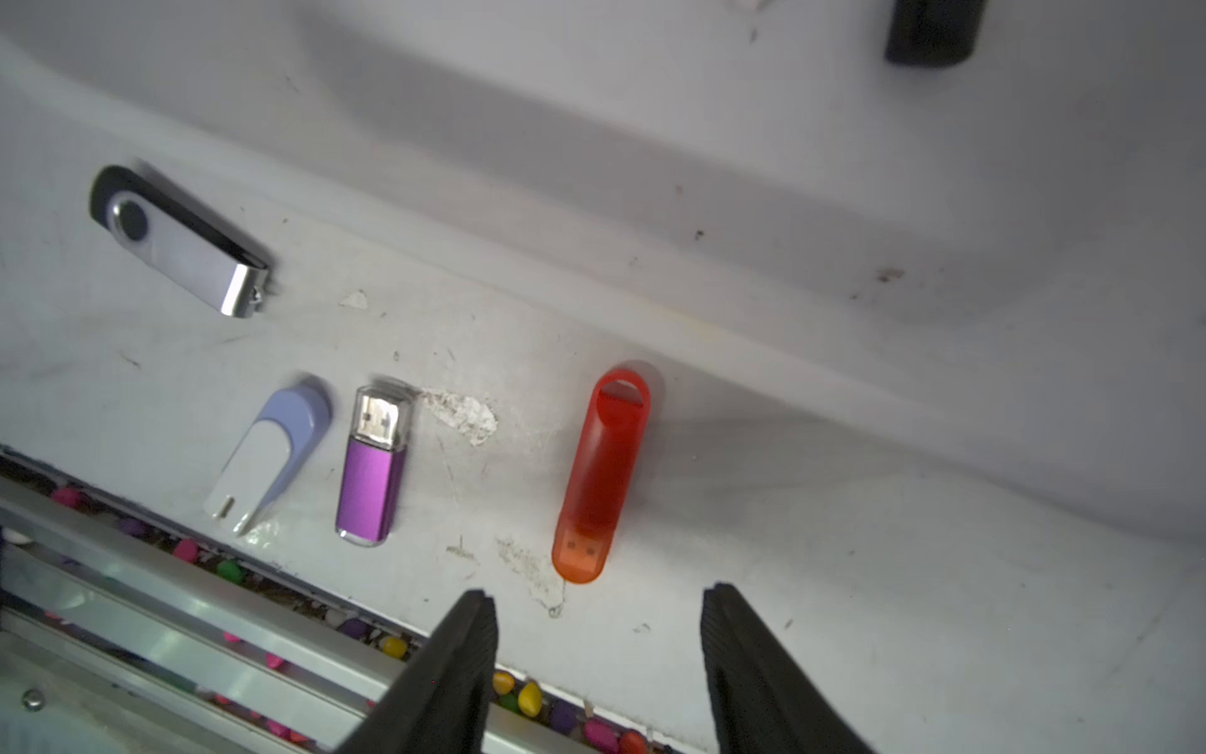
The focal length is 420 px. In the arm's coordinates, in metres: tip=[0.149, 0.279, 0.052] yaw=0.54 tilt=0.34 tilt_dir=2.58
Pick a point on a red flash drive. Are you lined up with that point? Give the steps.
Red flash drive: pixel (604, 477)
Spot straight below the gripper: (616, 532)
Error right in the picture: about -0.003 m
Error up in the picture: about 0.017 m
Picture right, in the arm's axes = (cos(yaw), sin(yaw)) = (cos(0.54), sin(0.54)) = (0.858, 0.514)
Picture up, in the arm's axes = (-sin(yaw), cos(yaw)) = (-0.514, 0.858)
Move = error right * picture right + error up * picture up = -0.003 * (0.858, 0.514) + 0.017 * (-0.514, 0.858) = (-0.011, 0.013) m
New position = tip + move = (0.149, 0.279) + (-0.011, 0.013) = (0.138, 0.292) m
Length of the move = sqrt((-0.011)^2 + 0.013^2) = 0.017 m
Lined up (within 0.02 m)? 0.017 < 0.02, so yes
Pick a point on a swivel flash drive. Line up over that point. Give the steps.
Swivel flash drive: pixel (180, 240)
Spot straight below the gripper: (616, 532)
Error right in the picture: about -0.132 m
Error up in the picture: about 0.081 m
Picture right, in the arm's axes = (cos(yaw), sin(yaw)) = (cos(0.54), sin(0.54)) = (0.858, 0.514)
Picture up, in the arm's axes = (-sin(yaw), cos(yaw)) = (-0.514, 0.858)
Move = error right * picture right + error up * picture up = -0.132 * (0.858, 0.514) + 0.081 * (-0.514, 0.858) = (-0.155, 0.002) m
New position = tip + move = (0.149, 0.279) + (-0.155, 0.002) = (-0.006, 0.281) m
Length of the move = sqrt((-0.155)^2 + 0.002^2) = 0.155 m
Lined up before the move (within 0.02 m)? 0.155 >= 0.02, so no
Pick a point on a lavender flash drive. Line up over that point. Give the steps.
Lavender flash drive: pixel (267, 458)
Spot straight below the gripper: (616, 532)
Error right in the picture: about -0.114 m
Error up in the picture: about 0.016 m
Picture right, in the arm's axes = (cos(yaw), sin(yaw)) = (cos(0.54), sin(0.54)) = (0.858, 0.514)
Picture up, in the arm's axes = (-sin(yaw), cos(yaw)) = (-0.514, 0.858)
Move = error right * picture right + error up * picture up = -0.114 * (0.858, 0.514) + 0.016 * (-0.514, 0.858) = (-0.106, -0.045) m
New position = tip + move = (0.149, 0.279) + (-0.106, -0.045) = (0.043, 0.234) m
Length of the move = sqrt((-0.106)^2 + (-0.045)^2) = 0.115 m
Lined up before the move (within 0.02 m)? 0.115 >= 0.02, so no
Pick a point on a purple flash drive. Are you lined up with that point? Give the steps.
Purple flash drive: pixel (374, 470)
Spot straight below the gripper: (616, 532)
Error right in the picture: about -0.078 m
Error up in the picture: about 0.014 m
Picture right, in the arm's axes = (cos(yaw), sin(yaw)) = (cos(0.54), sin(0.54)) = (0.858, 0.514)
Picture up, in the arm's axes = (-sin(yaw), cos(yaw)) = (-0.514, 0.858)
Move = error right * picture right + error up * picture up = -0.078 * (0.858, 0.514) + 0.014 * (-0.514, 0.858) = (-0.074, -0.028) m
New position = tip + move = (0.149, 0.279) + (-0.074, -0.028) = (0.075, 0.251) m
Length of the move = sqrt((-0.074)^2 + (-0.028)^2) = 0.079 m
Lined up (within 0.02 m)? 0.079 >= 0.02, so no
